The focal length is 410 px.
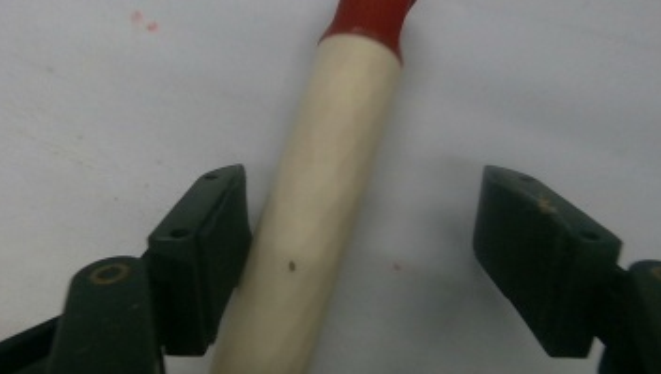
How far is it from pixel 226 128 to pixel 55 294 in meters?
0.063

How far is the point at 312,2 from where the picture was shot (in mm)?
134

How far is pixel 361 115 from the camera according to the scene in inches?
4.15

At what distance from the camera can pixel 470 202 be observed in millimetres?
119

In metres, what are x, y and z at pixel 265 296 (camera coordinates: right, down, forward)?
(-0.014, 0.024, 0.089)

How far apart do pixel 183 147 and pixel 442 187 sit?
3.02 inches

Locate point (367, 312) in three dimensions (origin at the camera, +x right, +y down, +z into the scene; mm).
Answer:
(10, 34, 110)

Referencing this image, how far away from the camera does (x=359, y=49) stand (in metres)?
0.108

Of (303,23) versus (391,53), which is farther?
(303,23)

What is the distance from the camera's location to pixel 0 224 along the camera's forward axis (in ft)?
0.364

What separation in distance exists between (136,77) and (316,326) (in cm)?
9.1

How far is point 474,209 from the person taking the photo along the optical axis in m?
0.119

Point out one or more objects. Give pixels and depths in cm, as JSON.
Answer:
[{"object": "cream handle", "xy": [327, 190], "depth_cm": 10.0}]

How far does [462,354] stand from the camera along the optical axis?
0.108 m

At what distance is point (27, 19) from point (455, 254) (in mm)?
150

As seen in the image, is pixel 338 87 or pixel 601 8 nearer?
pixel 338 87

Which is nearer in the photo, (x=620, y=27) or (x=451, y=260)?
(x=451, y=260)

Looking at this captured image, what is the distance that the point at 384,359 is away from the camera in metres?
0.107
